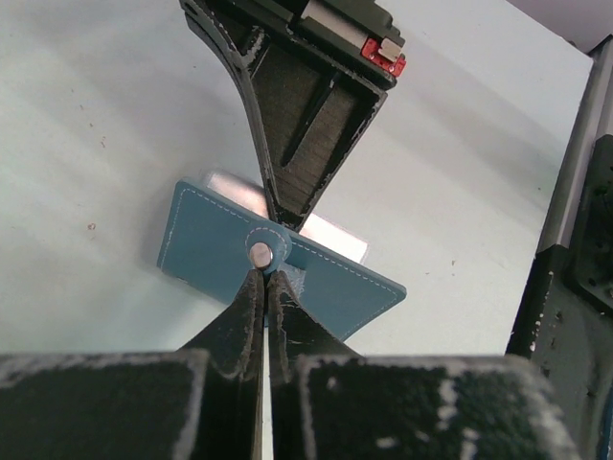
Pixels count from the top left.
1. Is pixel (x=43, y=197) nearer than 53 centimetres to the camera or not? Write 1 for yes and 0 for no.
1
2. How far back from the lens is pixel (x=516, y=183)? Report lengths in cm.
approximately 36.1 centimetres
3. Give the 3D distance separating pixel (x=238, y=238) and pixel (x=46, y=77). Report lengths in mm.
approximately 192 millimetres
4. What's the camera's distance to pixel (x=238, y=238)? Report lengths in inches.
approximately 6.6 inches
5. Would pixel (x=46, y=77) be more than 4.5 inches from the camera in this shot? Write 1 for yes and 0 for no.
1
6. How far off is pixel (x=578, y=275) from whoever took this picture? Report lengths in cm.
approximately 31.9 centimetres
